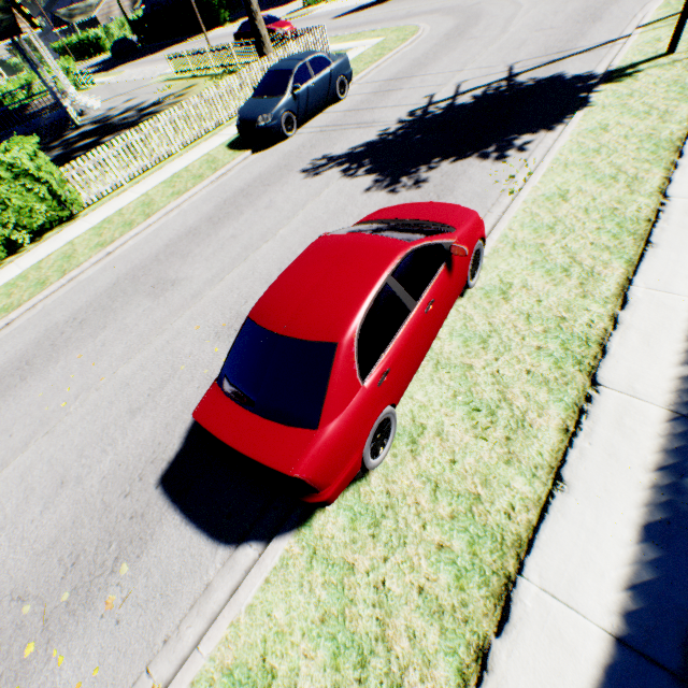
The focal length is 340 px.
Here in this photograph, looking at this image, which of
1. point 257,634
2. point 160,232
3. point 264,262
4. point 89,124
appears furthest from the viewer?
point 89,124

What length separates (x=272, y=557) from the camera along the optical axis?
3564 mm

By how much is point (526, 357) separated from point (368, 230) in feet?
8.44

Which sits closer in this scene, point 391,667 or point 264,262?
point 391,667

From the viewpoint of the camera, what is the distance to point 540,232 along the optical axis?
5.70 meters

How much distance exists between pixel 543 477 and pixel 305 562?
2533 mm

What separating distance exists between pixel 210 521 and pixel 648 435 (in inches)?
191

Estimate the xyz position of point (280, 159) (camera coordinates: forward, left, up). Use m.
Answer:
(10.63, 1.98, 5.70)

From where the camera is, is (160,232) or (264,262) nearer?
(264,262)

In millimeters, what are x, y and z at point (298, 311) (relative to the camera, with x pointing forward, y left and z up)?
(3520, 467, 335)

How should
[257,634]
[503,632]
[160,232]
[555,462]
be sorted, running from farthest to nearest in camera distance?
1. [160,232]
2. [555,462]
3. [257,634]
4. [503,632]

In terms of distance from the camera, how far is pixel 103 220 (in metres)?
10.5

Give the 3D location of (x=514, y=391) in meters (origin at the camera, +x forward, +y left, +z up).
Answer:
(4.08, -2.02, -0.57)

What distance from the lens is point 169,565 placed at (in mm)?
3859

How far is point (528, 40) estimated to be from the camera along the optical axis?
1224cm

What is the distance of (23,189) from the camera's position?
10.2 meters

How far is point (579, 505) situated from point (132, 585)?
4.75 metres

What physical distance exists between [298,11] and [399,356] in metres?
43.1

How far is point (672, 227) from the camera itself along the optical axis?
5121 millimetres

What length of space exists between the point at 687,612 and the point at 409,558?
6.97 ft

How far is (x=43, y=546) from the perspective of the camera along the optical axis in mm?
4344

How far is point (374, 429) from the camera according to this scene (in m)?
3.49

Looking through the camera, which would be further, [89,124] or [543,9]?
[89,124]
